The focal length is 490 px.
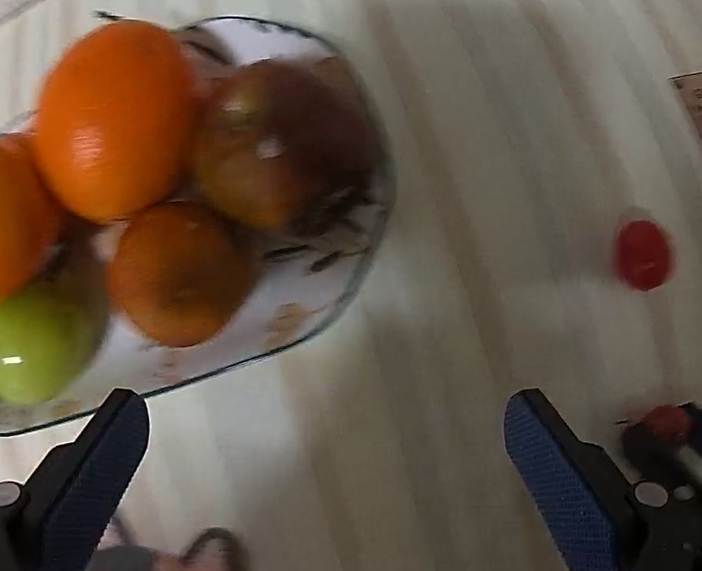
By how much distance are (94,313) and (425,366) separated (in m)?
0.15

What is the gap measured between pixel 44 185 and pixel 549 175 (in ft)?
0.71

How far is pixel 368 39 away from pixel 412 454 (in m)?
0.20

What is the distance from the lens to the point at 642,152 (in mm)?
205

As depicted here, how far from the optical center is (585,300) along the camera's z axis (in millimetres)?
202

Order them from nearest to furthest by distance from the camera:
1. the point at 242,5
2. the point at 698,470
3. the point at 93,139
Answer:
the point at 93,139 → the point at 698,470 → the point at 242,5

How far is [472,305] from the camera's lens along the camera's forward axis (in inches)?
8.11

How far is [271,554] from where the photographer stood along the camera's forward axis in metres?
0.20

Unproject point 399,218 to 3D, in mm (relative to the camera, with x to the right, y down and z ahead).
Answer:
(21, -30, 213)

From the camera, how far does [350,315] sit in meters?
0.21

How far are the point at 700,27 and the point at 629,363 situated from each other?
209mm

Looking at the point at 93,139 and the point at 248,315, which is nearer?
the point at 93,139

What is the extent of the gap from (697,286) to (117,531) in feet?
1.05

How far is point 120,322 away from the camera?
211mm

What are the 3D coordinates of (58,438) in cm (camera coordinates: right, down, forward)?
(-15.5, 8.5, 21.7)

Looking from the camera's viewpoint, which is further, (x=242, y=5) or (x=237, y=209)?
(x=242, y=5)

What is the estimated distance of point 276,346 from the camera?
0.604 feet

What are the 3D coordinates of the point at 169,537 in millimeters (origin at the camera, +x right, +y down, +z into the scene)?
(-89, 128, 207)

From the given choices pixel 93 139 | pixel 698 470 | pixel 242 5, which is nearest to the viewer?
pixel 93 139

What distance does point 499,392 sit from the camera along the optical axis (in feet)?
0.66

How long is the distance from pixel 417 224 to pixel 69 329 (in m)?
0.16

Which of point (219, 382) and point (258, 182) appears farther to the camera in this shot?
point (219, 382)

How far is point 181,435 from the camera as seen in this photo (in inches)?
8.34
